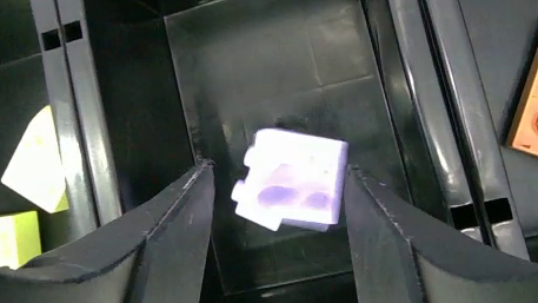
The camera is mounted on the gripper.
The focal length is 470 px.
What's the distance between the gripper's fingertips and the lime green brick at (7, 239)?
Roughly 15.2 centimetres.
